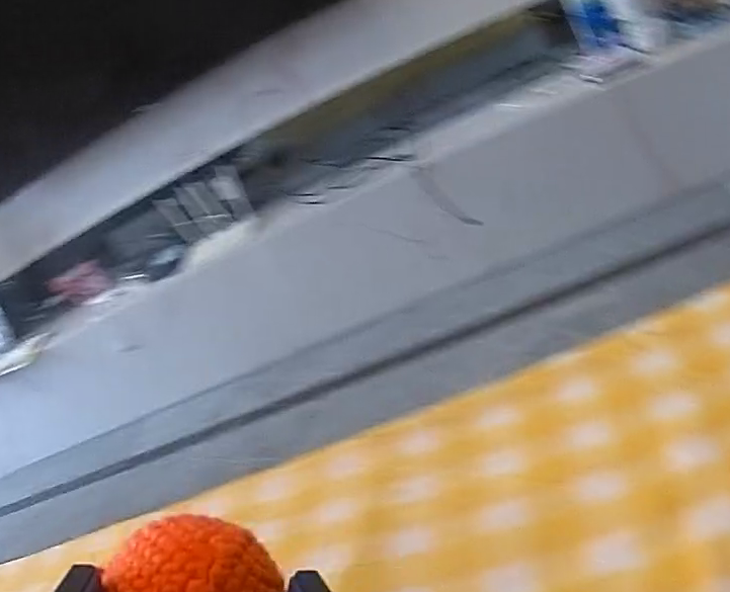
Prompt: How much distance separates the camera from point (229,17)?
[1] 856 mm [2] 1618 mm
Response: 2

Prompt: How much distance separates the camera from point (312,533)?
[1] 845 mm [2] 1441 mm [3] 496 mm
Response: 3

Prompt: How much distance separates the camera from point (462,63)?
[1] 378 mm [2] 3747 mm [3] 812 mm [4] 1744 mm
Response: 4

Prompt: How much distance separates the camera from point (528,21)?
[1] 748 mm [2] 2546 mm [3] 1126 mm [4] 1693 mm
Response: 4

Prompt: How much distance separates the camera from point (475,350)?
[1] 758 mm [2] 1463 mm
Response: 2

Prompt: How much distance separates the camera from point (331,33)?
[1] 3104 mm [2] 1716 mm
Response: 2

